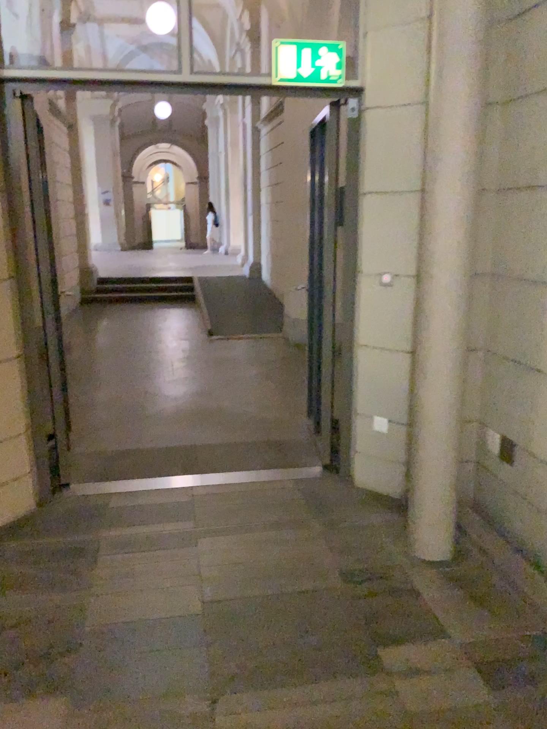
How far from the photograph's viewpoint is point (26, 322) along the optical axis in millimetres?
3133

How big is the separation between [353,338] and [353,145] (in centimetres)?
105

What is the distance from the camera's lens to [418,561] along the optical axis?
271cm

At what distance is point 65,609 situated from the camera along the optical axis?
7.88 feet

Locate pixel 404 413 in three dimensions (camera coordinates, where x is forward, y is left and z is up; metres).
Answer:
(3.11, -0.68, -0.29)

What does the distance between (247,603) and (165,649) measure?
39 centimetres

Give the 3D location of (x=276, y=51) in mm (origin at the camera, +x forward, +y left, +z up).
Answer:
(3039, -20, 1533)

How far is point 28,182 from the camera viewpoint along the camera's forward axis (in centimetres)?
300

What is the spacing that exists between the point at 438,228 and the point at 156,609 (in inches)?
74.7

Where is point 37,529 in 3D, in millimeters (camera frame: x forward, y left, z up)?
(2996, 1164, -857)

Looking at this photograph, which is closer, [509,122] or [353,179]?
[509,122]

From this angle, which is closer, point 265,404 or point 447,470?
point 447,470

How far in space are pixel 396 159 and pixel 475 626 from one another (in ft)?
7.02

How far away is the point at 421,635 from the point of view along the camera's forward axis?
2.26 m

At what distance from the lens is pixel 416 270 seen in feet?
8.46

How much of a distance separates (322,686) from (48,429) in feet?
6.42

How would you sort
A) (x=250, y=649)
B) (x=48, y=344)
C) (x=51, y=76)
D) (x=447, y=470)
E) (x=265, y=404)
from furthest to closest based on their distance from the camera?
(x=265, y=404)
(x=48, y=344)
(x=51, y=76)
(x=447, y=470)
(x=250, y=649)

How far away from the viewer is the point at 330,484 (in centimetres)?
355

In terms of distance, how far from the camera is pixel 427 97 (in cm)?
243

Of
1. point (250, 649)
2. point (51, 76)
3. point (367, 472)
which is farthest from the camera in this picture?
point (367, 472)

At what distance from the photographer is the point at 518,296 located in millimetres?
2834

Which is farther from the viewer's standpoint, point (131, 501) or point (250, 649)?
point (131, 501)

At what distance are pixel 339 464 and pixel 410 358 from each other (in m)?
1.25
